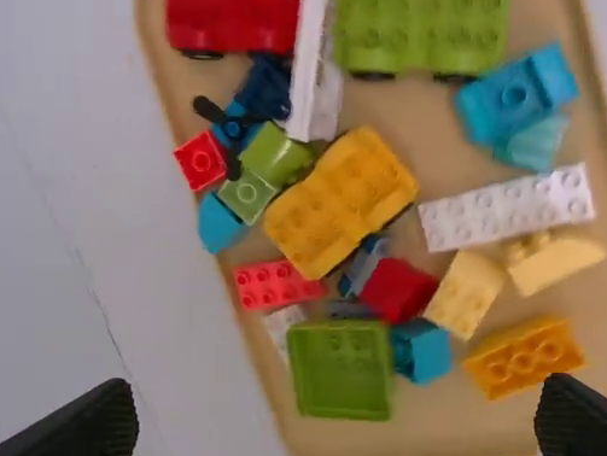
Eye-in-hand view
Q1. In the actual world, the yellow wheeled block at (343, 198) is how far from the tan tray at (421, 443) (m)?
A1. 0.189 meters.

Q2. distance camera the surface at (221, 196)
Use m.
A2. 0.327 meters.

Q3. distance from camera to the yellow wheeled block at (343, 198) (m)?
A3. 0.295 meters.

